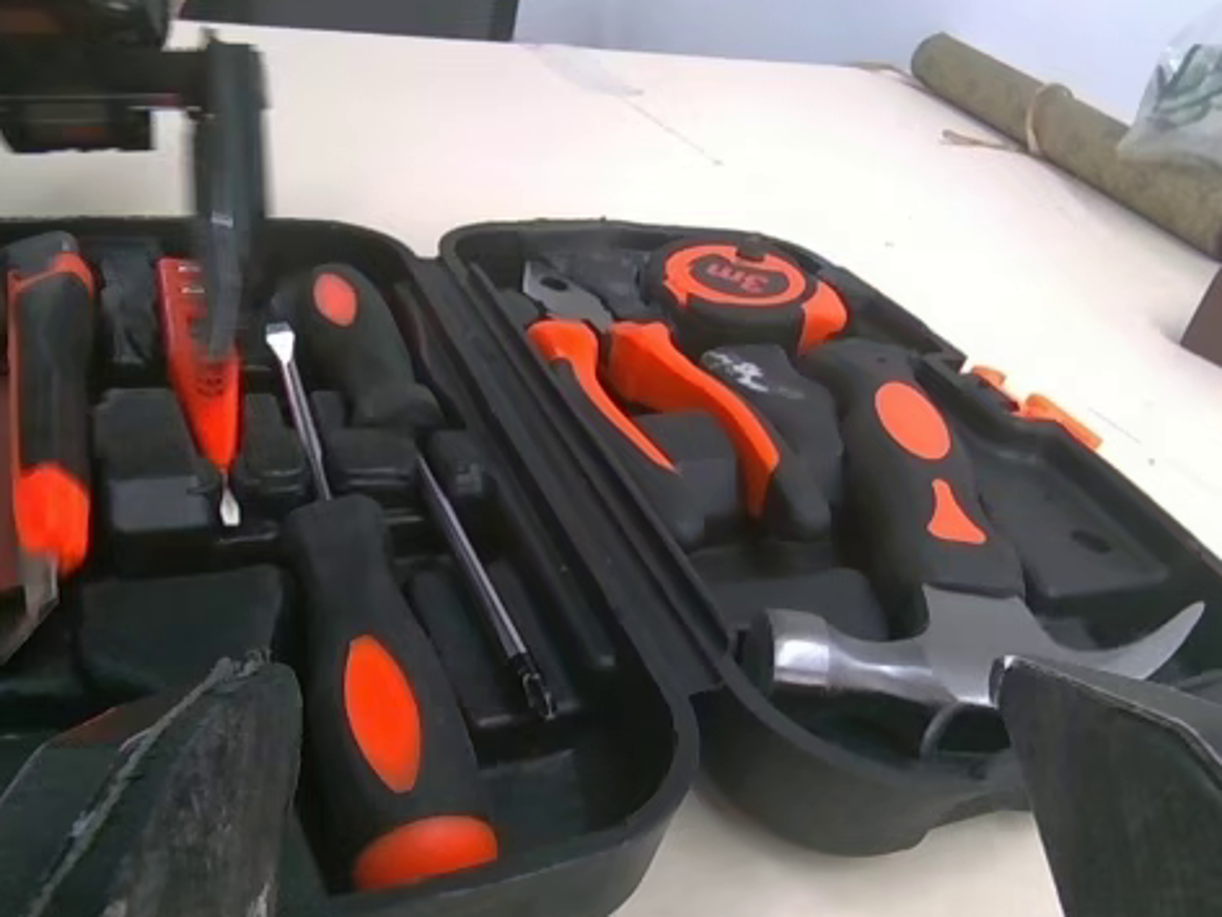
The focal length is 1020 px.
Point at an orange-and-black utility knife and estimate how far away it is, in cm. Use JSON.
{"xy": [726, 291], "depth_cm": 32.7}
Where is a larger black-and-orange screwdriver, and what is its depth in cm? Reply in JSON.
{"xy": [399, 788], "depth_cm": 15.6}
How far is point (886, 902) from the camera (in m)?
0.19
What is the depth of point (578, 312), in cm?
31.9
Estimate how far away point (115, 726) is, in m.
0.07
